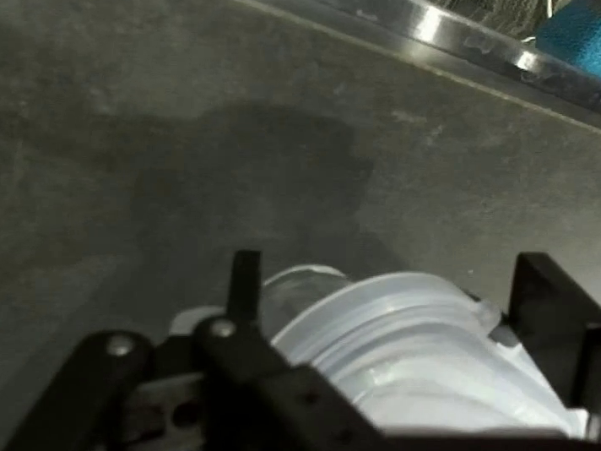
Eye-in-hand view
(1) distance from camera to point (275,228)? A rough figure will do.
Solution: around 200 millimetres
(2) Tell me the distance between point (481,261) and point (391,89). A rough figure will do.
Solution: around 106 millimetres
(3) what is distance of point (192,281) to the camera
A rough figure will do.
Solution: around 199 millimetres
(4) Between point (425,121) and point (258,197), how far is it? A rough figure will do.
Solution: around 60 millimetres
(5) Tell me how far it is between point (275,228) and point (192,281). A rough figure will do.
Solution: around 32 millimetres
